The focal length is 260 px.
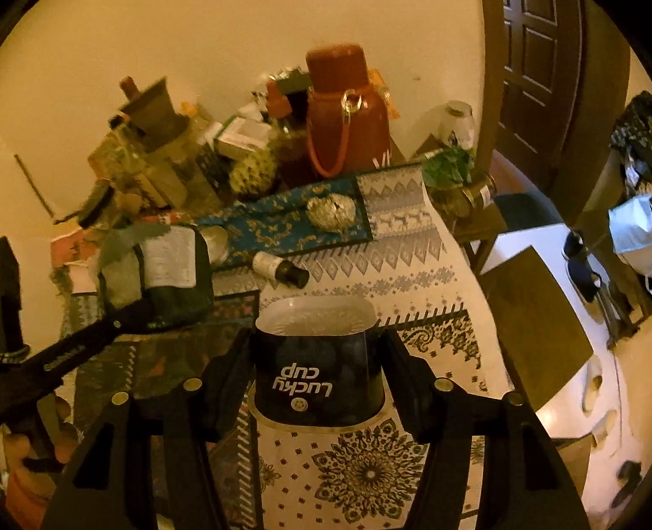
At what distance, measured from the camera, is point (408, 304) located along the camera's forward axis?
0.787 feet

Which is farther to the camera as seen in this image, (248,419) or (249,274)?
(249,274)

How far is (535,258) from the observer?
1.591 feet

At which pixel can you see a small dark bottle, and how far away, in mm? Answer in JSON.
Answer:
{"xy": [281, 270], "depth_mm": 262}

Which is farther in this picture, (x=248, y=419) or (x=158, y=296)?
(x=248, y=419)

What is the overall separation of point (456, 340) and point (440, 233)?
128 millimetres

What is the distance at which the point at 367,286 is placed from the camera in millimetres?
261

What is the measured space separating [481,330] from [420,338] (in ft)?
0.205

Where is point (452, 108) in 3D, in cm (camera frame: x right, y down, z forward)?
(31.0, -38.1, 48.6)

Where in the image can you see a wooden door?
[536, 78]

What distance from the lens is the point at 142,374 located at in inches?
10.20

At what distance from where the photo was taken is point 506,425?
5.3 cm

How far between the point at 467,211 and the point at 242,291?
0.518 meters

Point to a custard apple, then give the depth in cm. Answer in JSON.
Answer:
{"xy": [251, 174], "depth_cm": 32.3}

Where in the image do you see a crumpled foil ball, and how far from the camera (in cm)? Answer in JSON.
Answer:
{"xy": [331, 212], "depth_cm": 27.3}

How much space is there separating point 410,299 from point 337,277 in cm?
8.0

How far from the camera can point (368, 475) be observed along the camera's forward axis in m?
0.160

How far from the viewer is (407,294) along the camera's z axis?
0.250m

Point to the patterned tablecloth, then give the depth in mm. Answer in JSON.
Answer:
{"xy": [406, 262], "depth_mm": 269}

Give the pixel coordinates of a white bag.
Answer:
(632, 232)

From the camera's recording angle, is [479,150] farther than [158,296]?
Yes

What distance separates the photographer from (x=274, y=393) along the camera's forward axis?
92 mm

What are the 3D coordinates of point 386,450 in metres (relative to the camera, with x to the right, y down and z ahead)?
(0.052, 0.154, 0.170)
